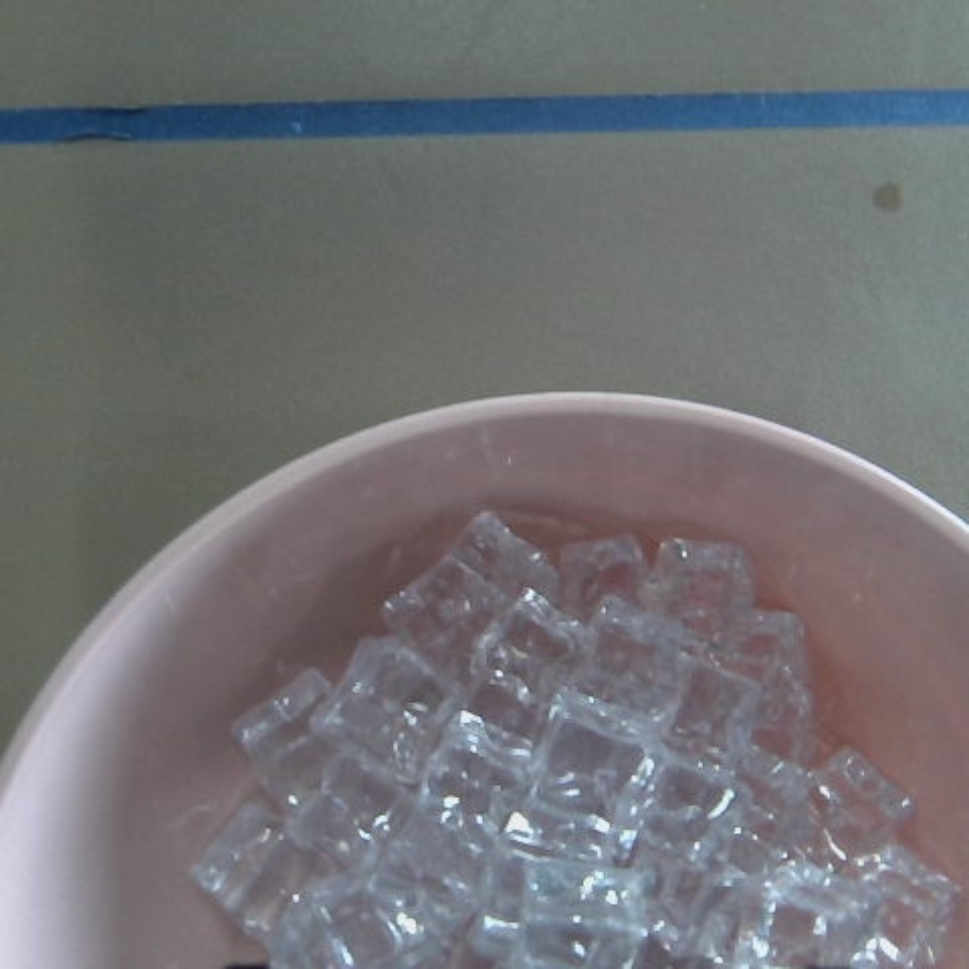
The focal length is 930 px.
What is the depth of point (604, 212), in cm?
25.8
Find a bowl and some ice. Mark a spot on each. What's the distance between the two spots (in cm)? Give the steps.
Bowl: pixel (951, 675), depth: about 17.7 cm
Ice: pixel (392, 705), depth: about 20.6 cm
Offset across the image: about 10.9 cm
Depth offset = 20.6 - 17.7 = 2.9 cm
Total distance = sqrt(offset across the image^2 + depth offset^2) = sqrt(10.9^2 + 2.9^2) = 11.3 cm
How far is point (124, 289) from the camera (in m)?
0.255
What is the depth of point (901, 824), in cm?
20.6
